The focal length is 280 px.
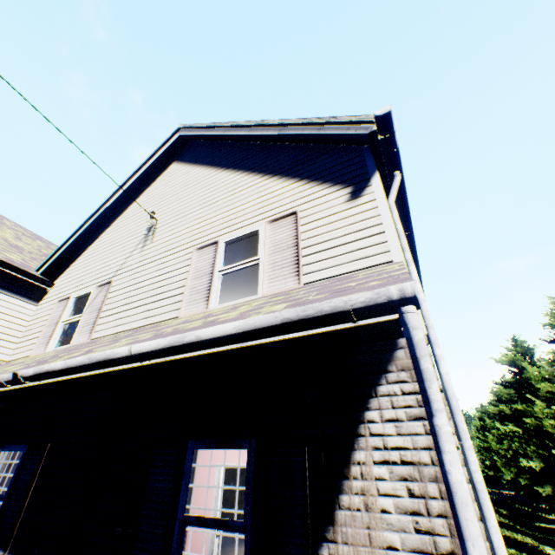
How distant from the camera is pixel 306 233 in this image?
456 centimetres

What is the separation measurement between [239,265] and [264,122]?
3444mm

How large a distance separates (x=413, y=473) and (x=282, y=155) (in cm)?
581

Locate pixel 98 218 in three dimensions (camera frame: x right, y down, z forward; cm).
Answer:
(-557, -185, 863)

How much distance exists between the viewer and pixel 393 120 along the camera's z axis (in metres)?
4.32

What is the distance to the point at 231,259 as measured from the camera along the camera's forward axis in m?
7.25

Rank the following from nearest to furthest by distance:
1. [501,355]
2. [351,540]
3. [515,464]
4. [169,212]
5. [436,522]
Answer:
1. [436,522]
2. [351,540]
3. [169,212]
4. [501,355]
5. [515,464]

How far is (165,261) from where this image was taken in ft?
20.4

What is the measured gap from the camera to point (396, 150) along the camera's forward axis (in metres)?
4.71

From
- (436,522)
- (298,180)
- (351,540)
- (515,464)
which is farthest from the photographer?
(515,464)

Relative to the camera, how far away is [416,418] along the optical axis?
266cm

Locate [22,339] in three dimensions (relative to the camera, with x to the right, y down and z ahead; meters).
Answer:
(-7.08, 1.72, 7.71)

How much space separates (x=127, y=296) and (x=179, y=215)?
2.30 meters

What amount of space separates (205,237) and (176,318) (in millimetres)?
1855

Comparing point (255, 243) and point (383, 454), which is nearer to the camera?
point (383, 454)

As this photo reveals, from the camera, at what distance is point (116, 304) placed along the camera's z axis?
627 centimetres

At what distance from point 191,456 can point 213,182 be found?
19.1ft

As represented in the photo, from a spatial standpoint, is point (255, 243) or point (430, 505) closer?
point (430, 505)

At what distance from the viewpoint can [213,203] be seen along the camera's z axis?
6.46 meters

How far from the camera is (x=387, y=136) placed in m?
4.48

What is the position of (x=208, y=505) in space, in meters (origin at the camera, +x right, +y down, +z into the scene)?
(-1.76, 5.81, 7.09)

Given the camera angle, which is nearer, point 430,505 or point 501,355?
point 430,505

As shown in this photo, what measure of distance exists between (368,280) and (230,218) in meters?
3.86
